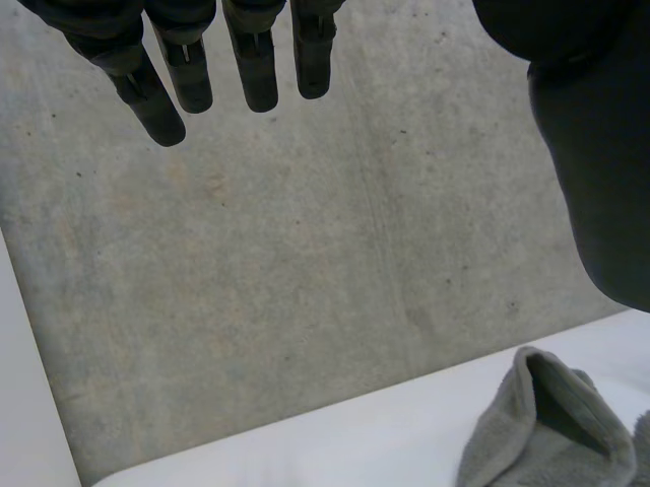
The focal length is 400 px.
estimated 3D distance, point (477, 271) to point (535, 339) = 17.7 cm
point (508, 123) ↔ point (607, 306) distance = 40.4 cm
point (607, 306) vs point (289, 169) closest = point (289, 169)
